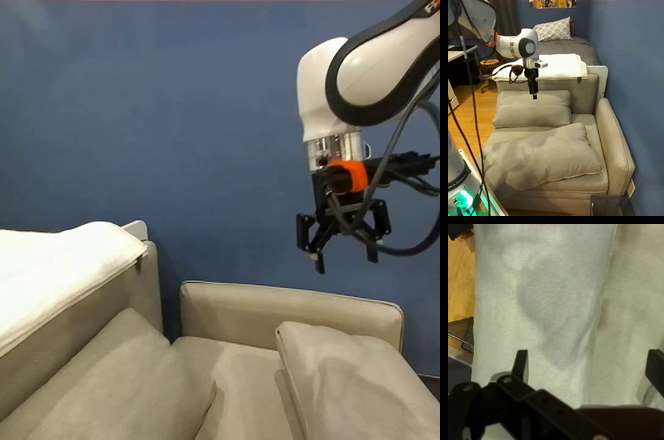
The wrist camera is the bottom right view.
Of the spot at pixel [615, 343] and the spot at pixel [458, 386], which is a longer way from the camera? spot at pixel [615, 343]
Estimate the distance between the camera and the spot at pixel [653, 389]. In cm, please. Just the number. 68.9
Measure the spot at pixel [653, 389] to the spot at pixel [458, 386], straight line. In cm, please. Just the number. 69.5
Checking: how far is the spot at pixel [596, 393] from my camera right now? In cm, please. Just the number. 74.0
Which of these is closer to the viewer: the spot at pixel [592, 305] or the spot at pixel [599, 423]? spot at pixel [599, 423]
